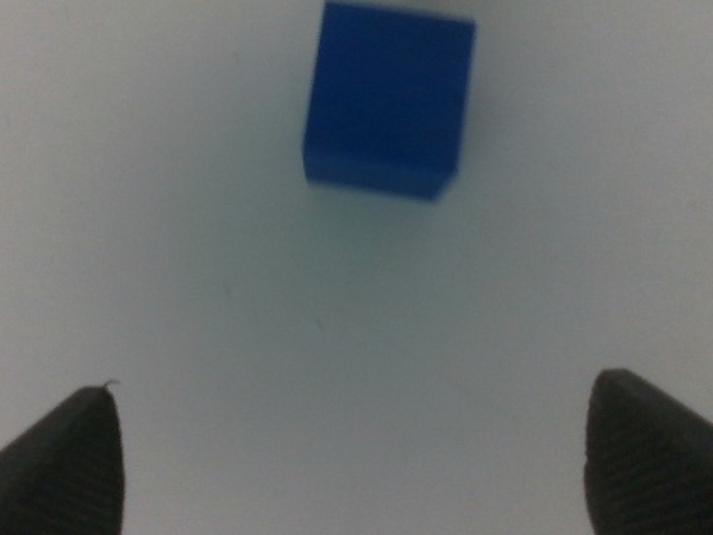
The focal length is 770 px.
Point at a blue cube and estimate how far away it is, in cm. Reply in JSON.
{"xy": [388, 97], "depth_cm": 23.7}
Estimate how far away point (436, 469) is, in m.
0.273
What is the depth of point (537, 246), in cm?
28.0
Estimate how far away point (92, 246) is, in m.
0.279
